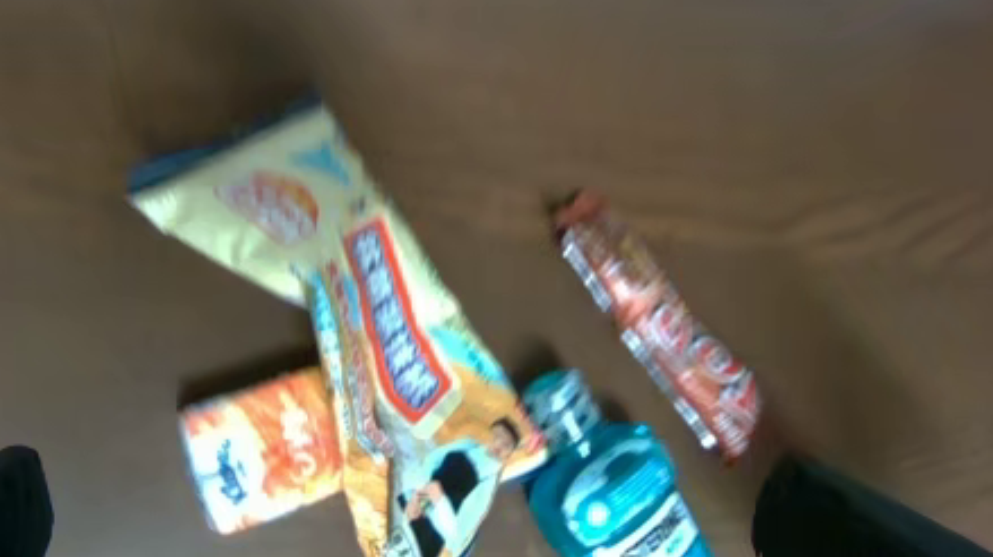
1. After a quarter turn clockwise of the image, which of the bottle at 611,515 or the packet at 702,379 lies closer to the right edge?
a. the packet b. the bottle
a
2. Scanning the photo bottom row first and moving up, which gets encountered later, the bottle at 611,515 or the packet at 702,379?
a. the bottle b. the packet
b
